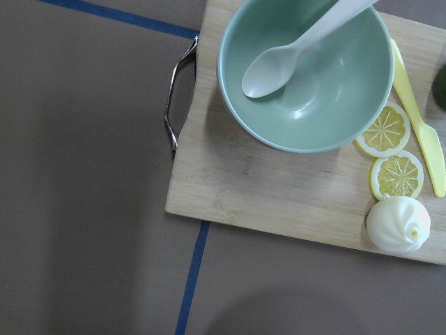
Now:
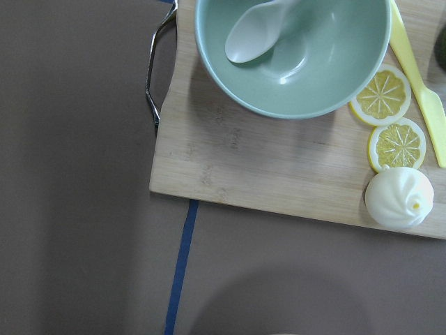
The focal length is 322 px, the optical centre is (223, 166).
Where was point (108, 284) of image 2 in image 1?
[121, 299]
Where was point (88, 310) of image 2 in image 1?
[101, 324]
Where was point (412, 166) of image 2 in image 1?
[410, 195]
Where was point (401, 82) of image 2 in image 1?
[401, 117]
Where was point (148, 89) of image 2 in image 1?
[167, 117]
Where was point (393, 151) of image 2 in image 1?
[393, 180]
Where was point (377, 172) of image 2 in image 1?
[378, 200]
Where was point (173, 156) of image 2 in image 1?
[188, 180]
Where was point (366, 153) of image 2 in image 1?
[368, 182]
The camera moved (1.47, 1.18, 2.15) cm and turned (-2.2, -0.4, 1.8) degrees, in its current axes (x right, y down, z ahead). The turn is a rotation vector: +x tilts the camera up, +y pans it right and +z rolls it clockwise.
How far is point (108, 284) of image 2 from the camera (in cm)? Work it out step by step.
Same point in image 1: (121, 299)
Lens distortion: small
With the camera's turn undone = (121, 299) rotated by (2.2, 0.4, -1.8) degrees = (129, 288)
Parallax in x = 129 − 108 = 21 px
Pixels from centre = 129 − 223 = -94 px
Depth = (focal length × move right − pixels from centre × move ahead) / parallax = (322 × 1.47 − (-94) × 2.15) / 21 = (473.34 − (-202.1)) / 21 = 675.44 / 21 = 32.2 cm
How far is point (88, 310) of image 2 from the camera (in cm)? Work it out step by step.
Same point in image 1: (101, 324)
Lens distortion: small
With the camera's turn undone = (101, 324) rotated by (2.2, 0.4, -1.8) degrees = (110, 312)
Parallax in x = 110 − 88 = 22 px
Pixels from centre = 110 − 223 = -113 px
Depth = (focal length × move right − pixels from centre × move ahead) / parallax = (322 × 1.47 − (-113) × 2.15) / 22 = (473.34 − (-242.95)) / 22 = 716.29 / 22 = 32.6 cm
